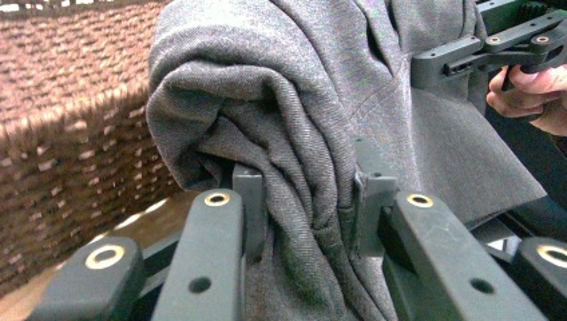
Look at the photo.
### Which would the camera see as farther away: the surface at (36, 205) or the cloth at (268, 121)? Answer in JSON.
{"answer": "surface at (36, 205)"}

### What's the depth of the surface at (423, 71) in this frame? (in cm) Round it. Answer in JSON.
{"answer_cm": 19}

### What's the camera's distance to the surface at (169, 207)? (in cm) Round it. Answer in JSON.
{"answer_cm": 23}

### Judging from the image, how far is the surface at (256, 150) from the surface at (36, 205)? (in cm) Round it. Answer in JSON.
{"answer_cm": 14}

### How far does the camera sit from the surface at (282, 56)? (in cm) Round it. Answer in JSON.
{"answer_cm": 8}

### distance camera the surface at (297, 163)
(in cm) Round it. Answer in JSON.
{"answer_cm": 8}

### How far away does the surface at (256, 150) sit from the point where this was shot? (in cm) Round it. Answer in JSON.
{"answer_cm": 9}

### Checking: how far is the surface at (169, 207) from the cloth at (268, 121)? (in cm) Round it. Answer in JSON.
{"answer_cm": 17}

